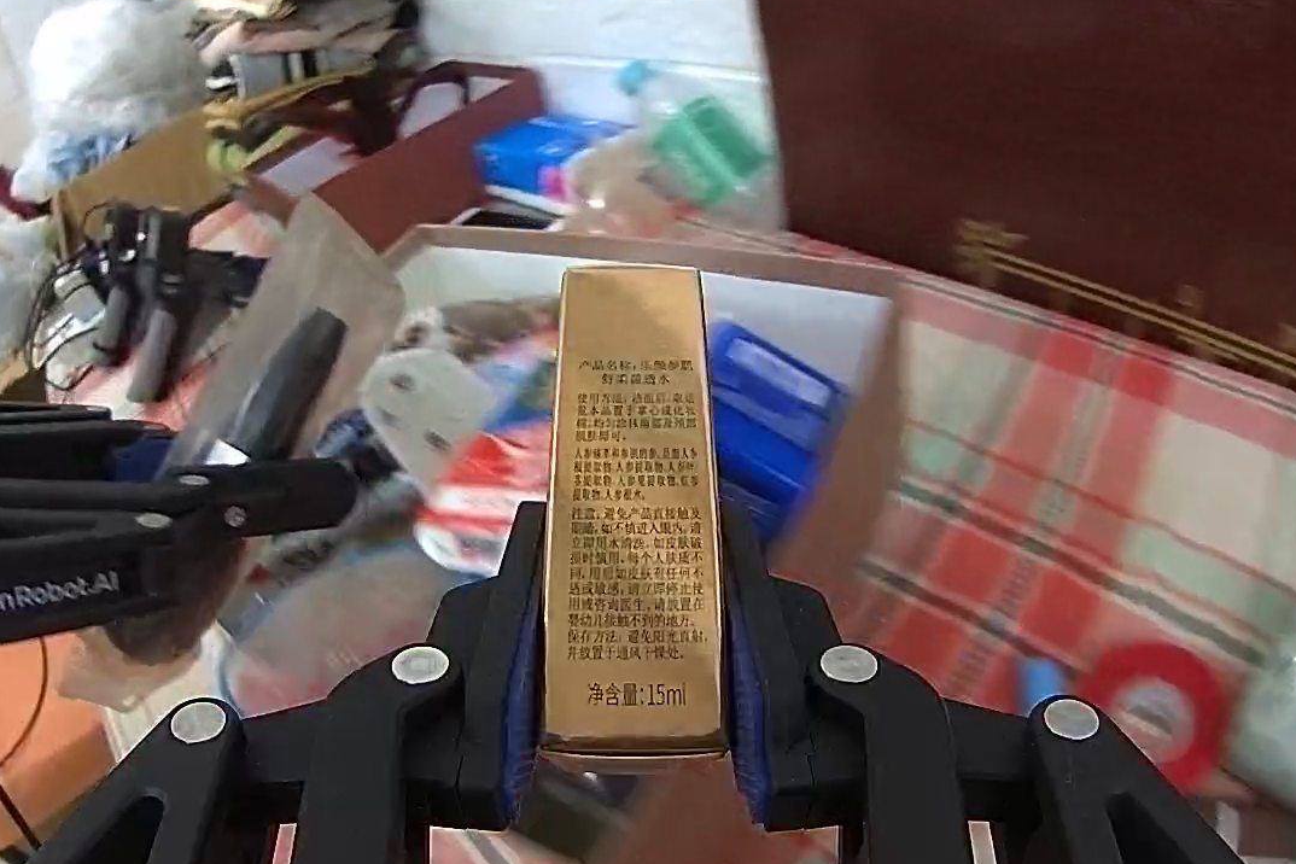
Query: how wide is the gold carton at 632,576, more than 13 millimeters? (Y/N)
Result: Y
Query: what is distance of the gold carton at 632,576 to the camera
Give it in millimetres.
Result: 95 millimeters
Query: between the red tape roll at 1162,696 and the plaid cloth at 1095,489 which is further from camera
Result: the plaid cloth
